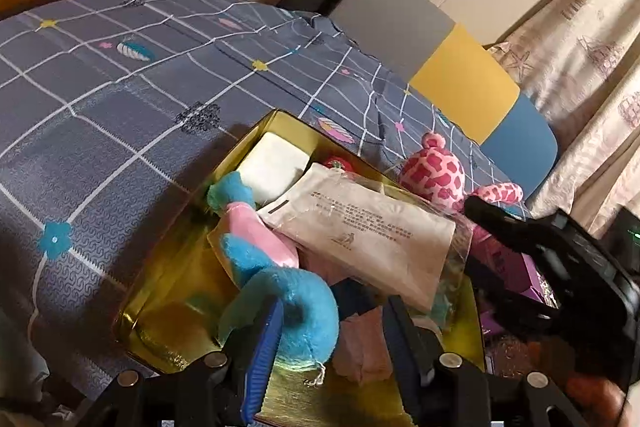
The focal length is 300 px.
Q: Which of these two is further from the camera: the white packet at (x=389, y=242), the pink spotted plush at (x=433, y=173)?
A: pink spotted plush
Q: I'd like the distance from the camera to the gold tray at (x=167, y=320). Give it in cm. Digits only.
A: 16.6
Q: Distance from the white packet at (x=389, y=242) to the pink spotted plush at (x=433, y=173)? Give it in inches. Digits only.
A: 6.9
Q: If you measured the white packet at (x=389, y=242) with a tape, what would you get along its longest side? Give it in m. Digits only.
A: 0.144
